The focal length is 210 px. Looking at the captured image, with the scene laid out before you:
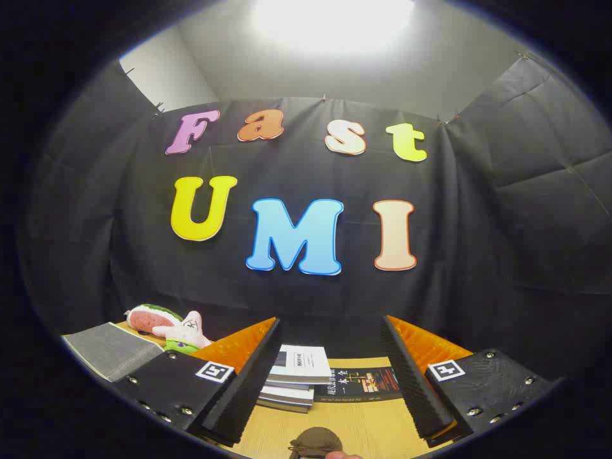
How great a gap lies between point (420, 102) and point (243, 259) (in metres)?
1.345

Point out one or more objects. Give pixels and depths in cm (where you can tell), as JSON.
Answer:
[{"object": "wooden table", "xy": [367, 427]}, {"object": "flat dark booklet", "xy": [362, 382], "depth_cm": 41.0}]

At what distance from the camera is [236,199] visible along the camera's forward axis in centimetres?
81.1

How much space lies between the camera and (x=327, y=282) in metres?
0.730

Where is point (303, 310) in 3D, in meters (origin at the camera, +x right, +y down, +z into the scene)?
(-0.016, 0.338, 0.711)

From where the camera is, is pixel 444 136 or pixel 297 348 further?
pixel 444 136

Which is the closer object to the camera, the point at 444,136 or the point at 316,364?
the point at 316,364

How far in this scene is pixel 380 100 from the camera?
93.5cm

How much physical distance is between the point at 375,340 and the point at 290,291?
399 millimetres

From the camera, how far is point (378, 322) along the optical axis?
684 mm

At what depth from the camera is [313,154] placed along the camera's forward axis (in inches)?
32.85

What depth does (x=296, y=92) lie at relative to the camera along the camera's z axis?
0.962 meters

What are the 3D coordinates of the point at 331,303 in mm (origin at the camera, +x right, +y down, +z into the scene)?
(85, 306, 713)

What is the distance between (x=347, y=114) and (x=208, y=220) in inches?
33.64

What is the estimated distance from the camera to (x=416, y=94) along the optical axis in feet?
2.825

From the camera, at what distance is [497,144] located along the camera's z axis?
1.659ft

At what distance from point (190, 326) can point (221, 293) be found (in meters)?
0.202

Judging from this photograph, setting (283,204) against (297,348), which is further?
(283,204)
